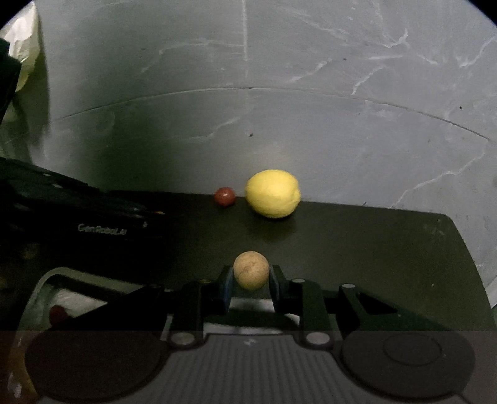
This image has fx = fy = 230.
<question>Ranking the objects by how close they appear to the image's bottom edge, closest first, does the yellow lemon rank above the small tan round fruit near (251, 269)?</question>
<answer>no</answer>
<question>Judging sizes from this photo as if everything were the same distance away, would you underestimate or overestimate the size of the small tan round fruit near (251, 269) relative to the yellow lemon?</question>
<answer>overestimate</answer>
